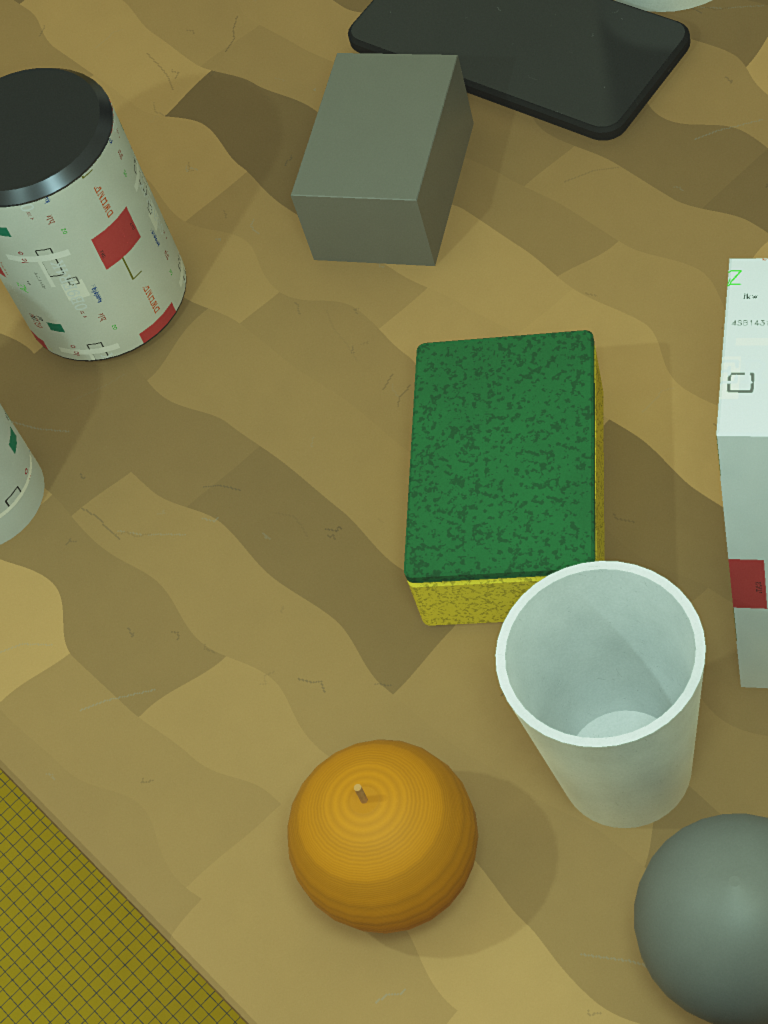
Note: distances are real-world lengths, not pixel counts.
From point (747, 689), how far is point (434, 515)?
0.13m

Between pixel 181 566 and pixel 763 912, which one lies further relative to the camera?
pixel 181 566

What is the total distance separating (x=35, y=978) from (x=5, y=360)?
2.152ft

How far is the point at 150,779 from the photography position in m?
0.70

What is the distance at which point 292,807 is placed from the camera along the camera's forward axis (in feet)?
2.09

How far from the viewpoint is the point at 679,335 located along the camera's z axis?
0.76 meters

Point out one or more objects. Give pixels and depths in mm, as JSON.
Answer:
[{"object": "cup", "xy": [607, 683], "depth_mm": 661}, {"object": "block", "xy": [384, 158], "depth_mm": 790}]

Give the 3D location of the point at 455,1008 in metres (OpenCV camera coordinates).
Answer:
(0.024, 0.168, 0.633)

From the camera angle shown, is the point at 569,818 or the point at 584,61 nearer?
the point at 569,818

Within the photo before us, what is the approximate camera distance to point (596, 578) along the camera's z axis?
615 millimetres

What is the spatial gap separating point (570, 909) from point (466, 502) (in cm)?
15.2

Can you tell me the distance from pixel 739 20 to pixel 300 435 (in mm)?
284

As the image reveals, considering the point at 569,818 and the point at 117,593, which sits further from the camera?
the point at 117,593

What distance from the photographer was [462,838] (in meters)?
0.62

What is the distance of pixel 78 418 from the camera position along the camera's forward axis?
2.639 ft

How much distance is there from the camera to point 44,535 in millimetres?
775

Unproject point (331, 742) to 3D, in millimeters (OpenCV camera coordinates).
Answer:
(-20, 86, 697)

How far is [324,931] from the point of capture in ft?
2.16
